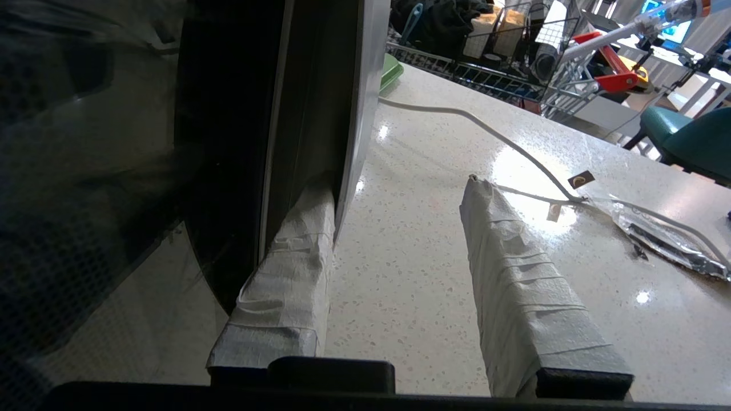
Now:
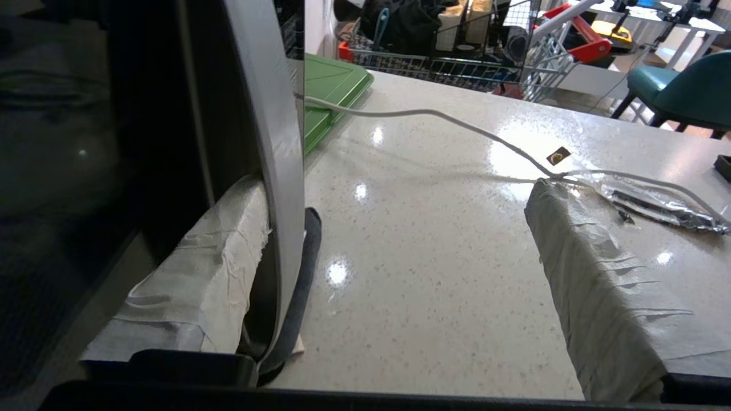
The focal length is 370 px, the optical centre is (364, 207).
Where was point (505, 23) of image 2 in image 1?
[537, 39]
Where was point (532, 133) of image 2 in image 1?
[554, 152]
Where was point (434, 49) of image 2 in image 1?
[461, 53]
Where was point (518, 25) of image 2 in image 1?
[549, 44]
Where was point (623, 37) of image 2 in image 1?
[641, 76]
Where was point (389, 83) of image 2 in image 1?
[418, 78]
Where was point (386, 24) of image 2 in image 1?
[418, 20]
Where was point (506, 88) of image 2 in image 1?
[526, 105]
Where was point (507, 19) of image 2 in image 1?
[540, 36]
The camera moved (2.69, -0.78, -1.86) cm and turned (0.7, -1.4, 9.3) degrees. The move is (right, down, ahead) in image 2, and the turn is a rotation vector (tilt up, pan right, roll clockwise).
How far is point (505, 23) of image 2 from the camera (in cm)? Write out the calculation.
Same point in image 1: (537, 39)
Lens distortion: small
With the camera's turn undone = (537, 39) rotated by (-0.7, 1.4, -9.3) degrees = (518, 16)
Shift in x = 518 − 505 = 13 px
Pixels from centre = 518 − 364 = 154 px
Depth = (focal length × move right − pixels from centre × move ahead) / shift = (370 × 2.69 − 154 × (-1.86)) / 13 = (995.3 − (-286.44)) / 13 = 1281.74 / 13 = 98.6 cm
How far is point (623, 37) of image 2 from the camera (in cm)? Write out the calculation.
Same point in image 1: (641, 76)
Lens distortion: small
With the camera's turn undone = (641, 76) rotated by (-0.7, 1.4, -9.3) degrees = (629, 34)
Shift in x = 629 − 623 = 6 px, too small to triangulate
Depth by eye ≈ 247.4 cm
